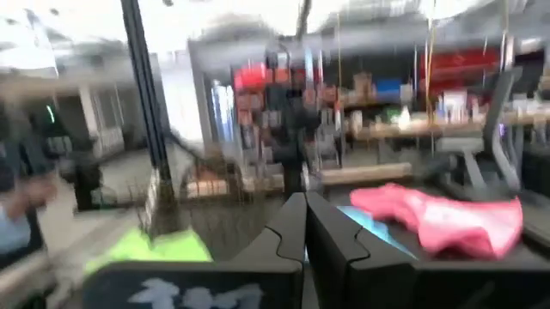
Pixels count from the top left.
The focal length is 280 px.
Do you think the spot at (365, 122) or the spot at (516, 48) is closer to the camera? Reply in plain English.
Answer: Between the spot at (365, 122) and the spot at (516, 48), the one closer to the camera is the spot at (365, 122).
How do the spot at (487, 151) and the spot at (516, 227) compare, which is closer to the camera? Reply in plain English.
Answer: Looking at the spot at (487, 151) and the spot at (516, 227), the camera sits closer to the spot at (516, 227).
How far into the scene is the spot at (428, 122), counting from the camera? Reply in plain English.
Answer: From the lens, the spot at (428, 122) is about 2.25 m away.
